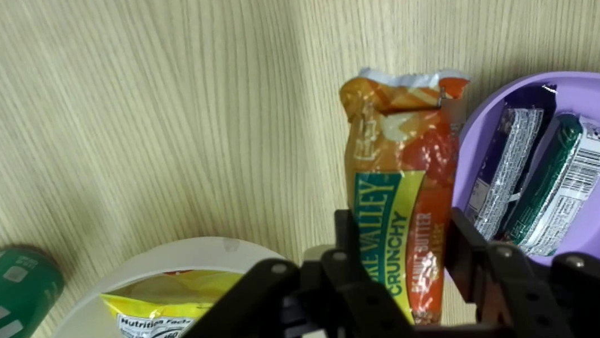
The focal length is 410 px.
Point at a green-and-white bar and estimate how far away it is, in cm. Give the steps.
Location: (569, 185)
Edges: (533, 174), (584, 201)
Span in the image = sqrt((584 - 533)^2 + (201 - 174)^2) = 58 px
Actual span ≈ 4.2 cm
Depth = focal length * actual span / span in the image = 410 * 4.2 / 58 = 29.7 cm
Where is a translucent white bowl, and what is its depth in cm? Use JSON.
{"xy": [202, 246], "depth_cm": 25.9}
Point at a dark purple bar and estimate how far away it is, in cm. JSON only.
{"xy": [508, 161], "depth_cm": 29.0}
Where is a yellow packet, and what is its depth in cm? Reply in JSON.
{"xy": [155, 315], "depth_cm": 24.2}
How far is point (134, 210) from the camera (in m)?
0.30
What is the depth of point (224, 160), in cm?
29.6
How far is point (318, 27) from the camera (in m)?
0.26
